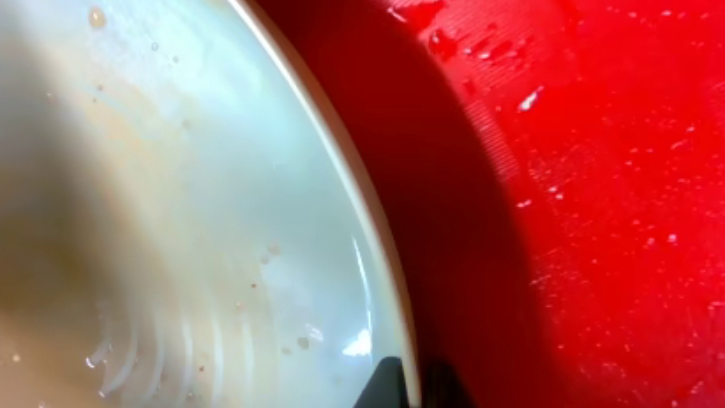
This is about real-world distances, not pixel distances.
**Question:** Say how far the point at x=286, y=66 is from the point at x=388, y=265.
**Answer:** I'd say 0.035 meters.

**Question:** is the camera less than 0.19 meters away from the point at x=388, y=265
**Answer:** Yes

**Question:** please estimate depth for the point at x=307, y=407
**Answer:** Looks like 0.108 meters.

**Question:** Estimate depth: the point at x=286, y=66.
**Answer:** That's 0.089 meters.

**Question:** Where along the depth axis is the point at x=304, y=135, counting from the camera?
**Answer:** About 0.090 meters from the camera.

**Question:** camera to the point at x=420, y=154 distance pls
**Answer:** Close to 0.088 meters.

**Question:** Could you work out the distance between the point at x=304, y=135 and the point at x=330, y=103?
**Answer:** ~0.007 meters

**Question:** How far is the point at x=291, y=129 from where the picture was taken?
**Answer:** Estimated at 0.091 meters.

